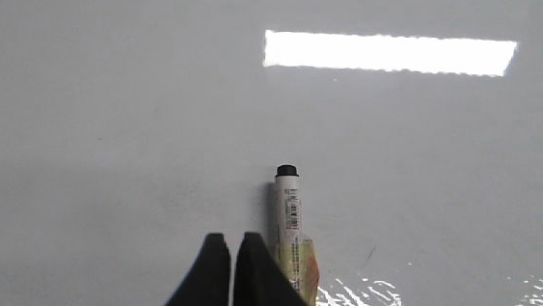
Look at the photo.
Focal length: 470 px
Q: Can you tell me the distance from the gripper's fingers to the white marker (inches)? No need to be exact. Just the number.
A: 8
